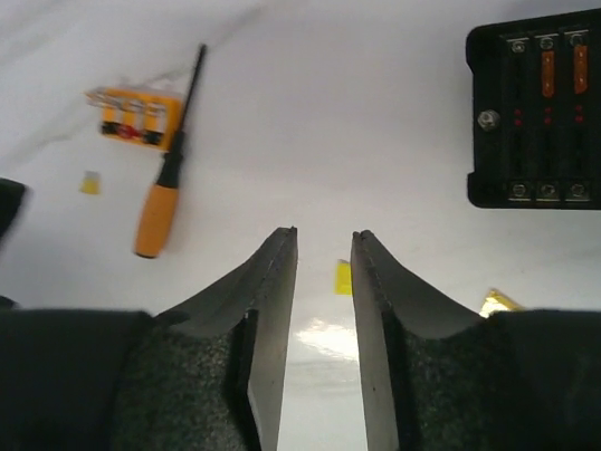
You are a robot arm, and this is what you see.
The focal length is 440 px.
1. If the camera image were accidentally flipped horizontally once, which side of the gripper would the small orange block at (136, 116) be on, left or right?
right
2. Scanning the camera image from right to left, does the small orange block at (136, 116) show up earlier than the gripper?
no
